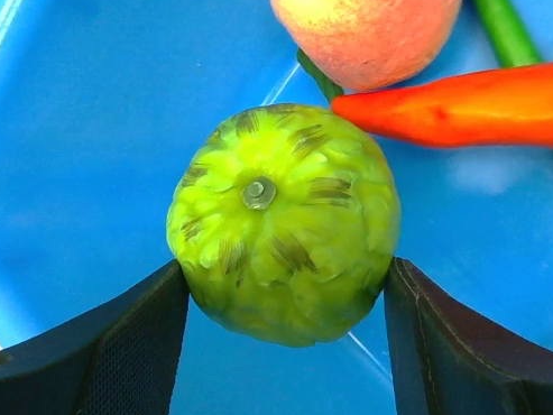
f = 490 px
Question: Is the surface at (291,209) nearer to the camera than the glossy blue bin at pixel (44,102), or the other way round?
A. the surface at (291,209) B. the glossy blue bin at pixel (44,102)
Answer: A. the surface at (291,209)

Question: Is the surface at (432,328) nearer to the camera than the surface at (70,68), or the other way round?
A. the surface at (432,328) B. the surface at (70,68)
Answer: A. the surface at (432,328)

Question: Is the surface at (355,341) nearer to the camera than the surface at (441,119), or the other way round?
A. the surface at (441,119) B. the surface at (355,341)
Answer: A. the surface at (441,119)

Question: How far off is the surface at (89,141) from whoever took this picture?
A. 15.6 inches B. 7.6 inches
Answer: B. 7.6 inches

